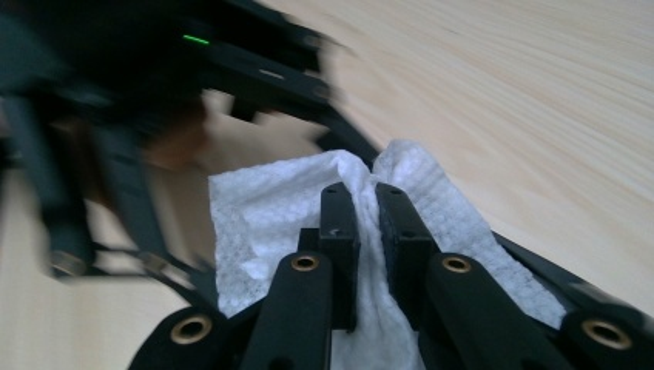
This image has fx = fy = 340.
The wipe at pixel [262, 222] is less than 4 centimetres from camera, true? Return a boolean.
false
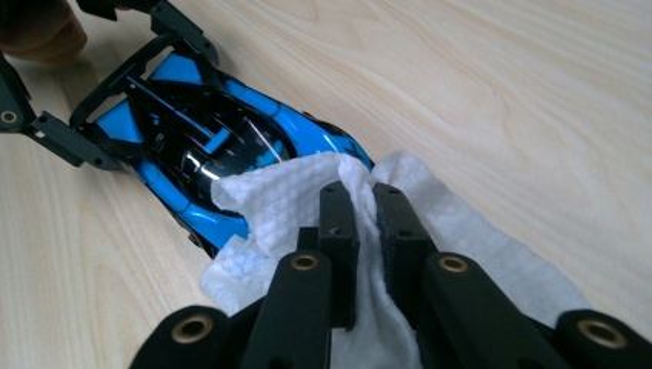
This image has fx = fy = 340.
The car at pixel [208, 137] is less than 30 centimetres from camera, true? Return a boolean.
true
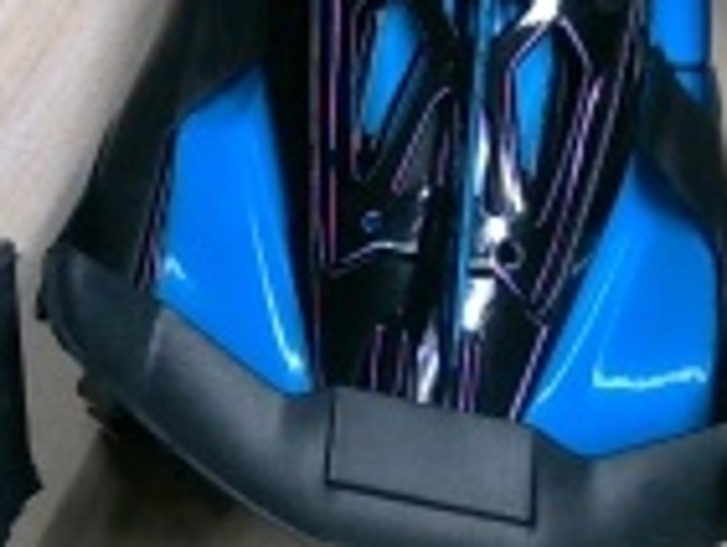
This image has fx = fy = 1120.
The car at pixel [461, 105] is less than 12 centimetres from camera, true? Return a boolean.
true
